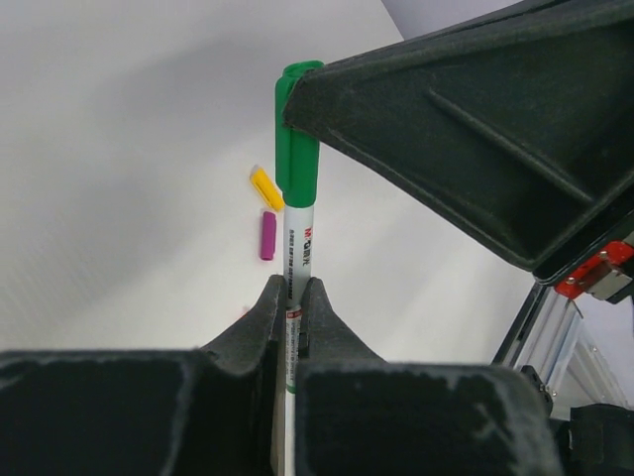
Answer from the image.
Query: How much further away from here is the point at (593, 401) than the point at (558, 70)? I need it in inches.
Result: 22.3
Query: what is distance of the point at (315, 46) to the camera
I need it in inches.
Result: 17.3
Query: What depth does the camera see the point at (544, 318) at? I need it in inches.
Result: 22.5
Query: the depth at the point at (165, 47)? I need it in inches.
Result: 13.1
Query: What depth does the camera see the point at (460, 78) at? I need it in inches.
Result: 3.6
